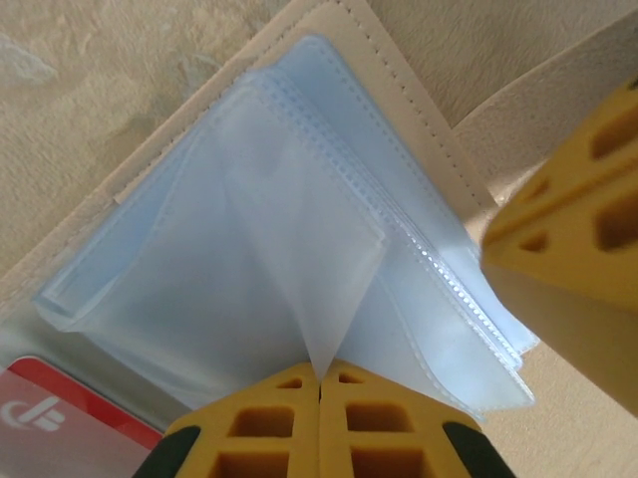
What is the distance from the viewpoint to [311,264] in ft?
0.267

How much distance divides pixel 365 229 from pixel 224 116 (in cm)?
3.6

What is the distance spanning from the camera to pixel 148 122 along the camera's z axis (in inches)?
2.84

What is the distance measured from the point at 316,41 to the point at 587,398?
144 millimetres

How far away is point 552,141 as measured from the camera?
97mm

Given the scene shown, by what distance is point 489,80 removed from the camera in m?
0.088

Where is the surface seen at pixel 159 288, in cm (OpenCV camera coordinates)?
(-3.0, 1.0, 7.5)

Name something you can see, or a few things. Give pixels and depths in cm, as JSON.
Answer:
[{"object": "pocket sleeve", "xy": [299, 249], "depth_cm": 8.0}, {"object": "card holder", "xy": [429, 110], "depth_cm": 8.4}, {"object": "table", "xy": [80, 119], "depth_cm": 6.9}]

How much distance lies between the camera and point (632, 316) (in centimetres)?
4.0

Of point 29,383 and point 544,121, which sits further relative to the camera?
point 544,121

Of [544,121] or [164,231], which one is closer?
[164,231]

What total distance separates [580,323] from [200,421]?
60 millimetres

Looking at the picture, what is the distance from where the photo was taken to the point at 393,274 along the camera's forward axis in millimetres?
88

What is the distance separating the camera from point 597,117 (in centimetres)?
6.8

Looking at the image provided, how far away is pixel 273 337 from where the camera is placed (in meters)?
0.084

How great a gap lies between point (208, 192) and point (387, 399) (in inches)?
1.99

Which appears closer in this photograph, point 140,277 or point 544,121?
point 140,277

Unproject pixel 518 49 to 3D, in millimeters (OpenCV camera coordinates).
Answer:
(46, -43, 87)
